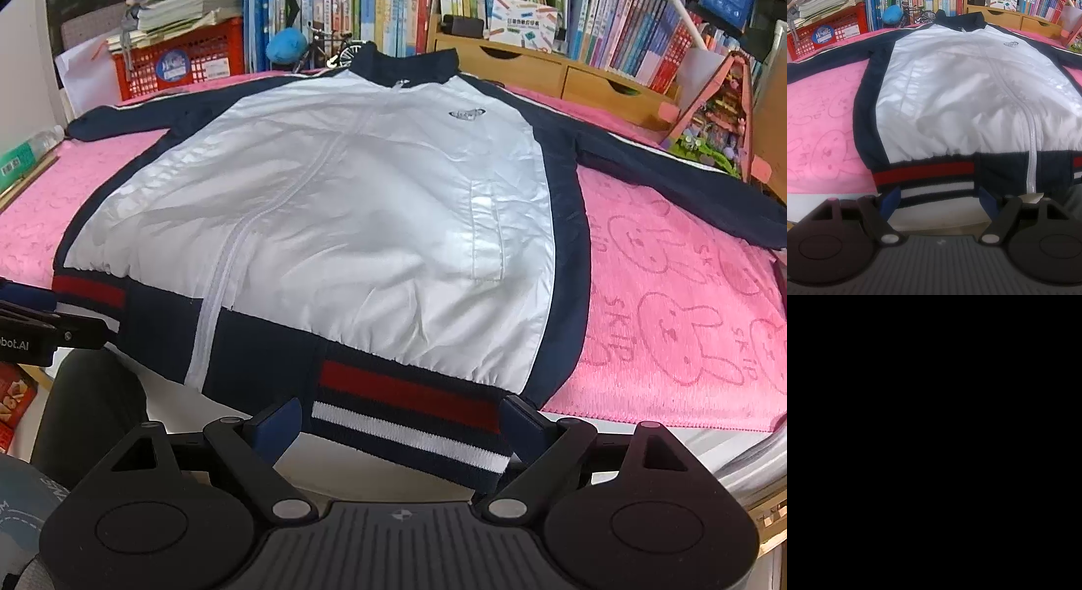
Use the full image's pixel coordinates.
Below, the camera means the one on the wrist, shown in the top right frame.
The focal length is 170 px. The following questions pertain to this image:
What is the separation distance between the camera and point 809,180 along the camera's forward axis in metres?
0.17

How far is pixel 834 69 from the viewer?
327 mm

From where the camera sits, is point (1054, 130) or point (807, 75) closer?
point (1054, 130)

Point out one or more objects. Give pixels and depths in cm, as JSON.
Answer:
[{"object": "jacket", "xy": [964, 95], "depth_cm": 21.8}]

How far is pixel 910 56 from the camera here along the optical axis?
297 millimetres

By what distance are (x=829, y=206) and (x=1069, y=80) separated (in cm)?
44.3

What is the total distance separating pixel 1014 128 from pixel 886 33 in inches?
18.23

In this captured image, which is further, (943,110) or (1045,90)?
(1045,90)

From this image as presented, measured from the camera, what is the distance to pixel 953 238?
0.200 feet

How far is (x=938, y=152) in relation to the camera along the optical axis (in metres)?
0.17

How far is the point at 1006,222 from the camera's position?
6.8 cm

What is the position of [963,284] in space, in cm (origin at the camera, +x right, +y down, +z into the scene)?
(0.8, 4.0, 3.8)

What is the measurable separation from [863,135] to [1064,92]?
342 millimetres

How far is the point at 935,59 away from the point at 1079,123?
0.26 metres

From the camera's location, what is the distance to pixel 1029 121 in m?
0.18

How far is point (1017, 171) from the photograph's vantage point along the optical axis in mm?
175

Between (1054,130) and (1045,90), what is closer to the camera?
(1054,130)

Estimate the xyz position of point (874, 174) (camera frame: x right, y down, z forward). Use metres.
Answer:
(-0.060, 0.027, 0.165)
